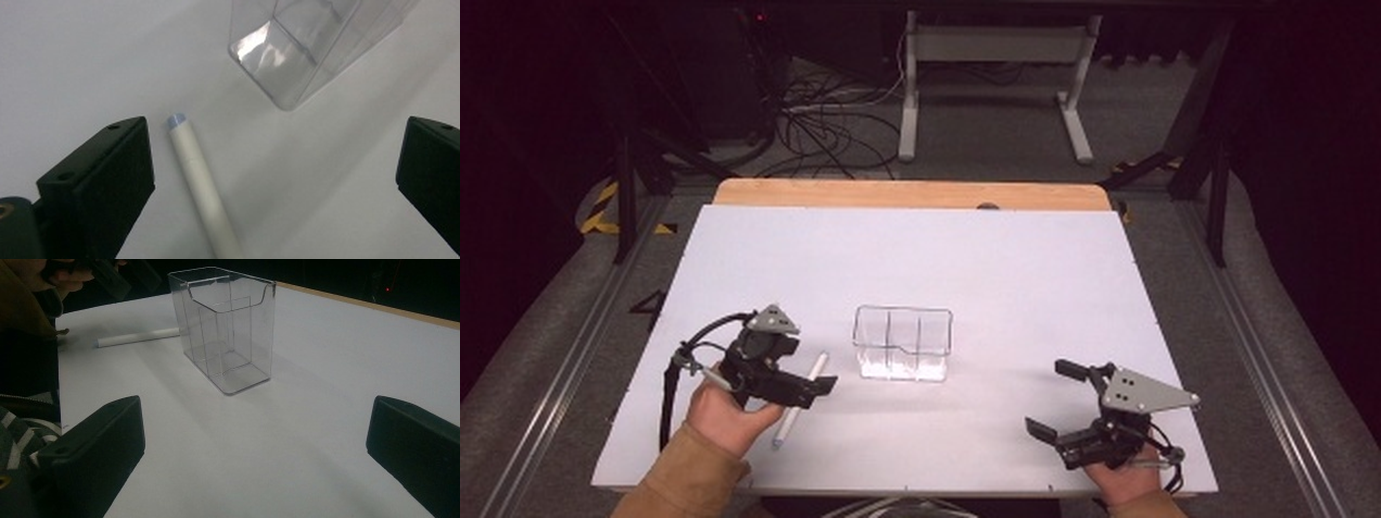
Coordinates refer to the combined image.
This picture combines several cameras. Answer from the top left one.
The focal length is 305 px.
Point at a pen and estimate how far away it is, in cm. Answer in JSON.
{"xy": [207, 203], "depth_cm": 15.7}
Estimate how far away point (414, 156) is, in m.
0.092
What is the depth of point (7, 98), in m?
0.173
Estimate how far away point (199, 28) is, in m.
0.203
